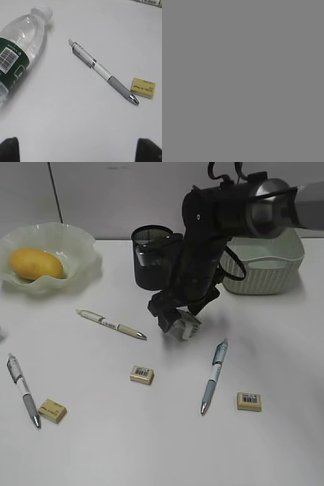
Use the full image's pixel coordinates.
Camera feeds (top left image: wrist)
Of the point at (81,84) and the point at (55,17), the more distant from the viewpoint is the point at (55,17).
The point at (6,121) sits 34.4 cm from the camera.
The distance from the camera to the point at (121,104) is 36.7 cm.
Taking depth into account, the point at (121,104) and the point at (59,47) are 13.5 cm apart.
